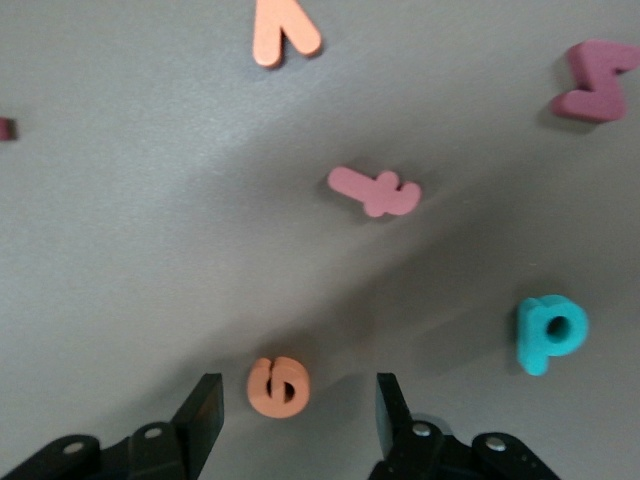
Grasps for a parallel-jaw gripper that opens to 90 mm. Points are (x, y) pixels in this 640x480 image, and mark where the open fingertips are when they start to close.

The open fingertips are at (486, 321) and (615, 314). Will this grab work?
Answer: Yes

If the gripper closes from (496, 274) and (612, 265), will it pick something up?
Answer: No

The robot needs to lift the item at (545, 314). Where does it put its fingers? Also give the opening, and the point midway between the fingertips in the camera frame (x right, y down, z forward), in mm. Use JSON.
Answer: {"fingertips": [[494, 337], [605, 329]], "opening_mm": 46, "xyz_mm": [94, 37, 159]}

